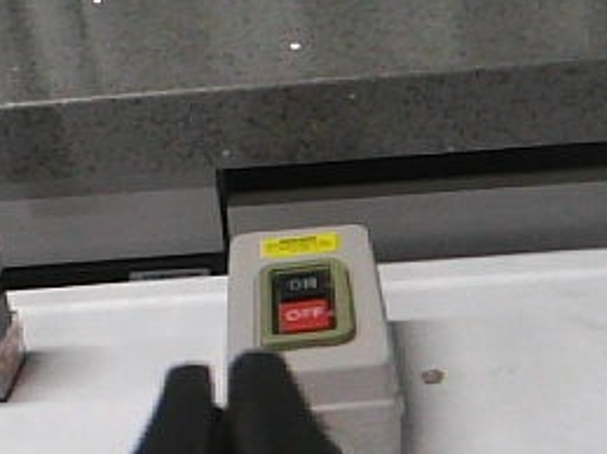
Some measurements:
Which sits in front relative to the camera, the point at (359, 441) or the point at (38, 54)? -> Should be the point at (359, 441).
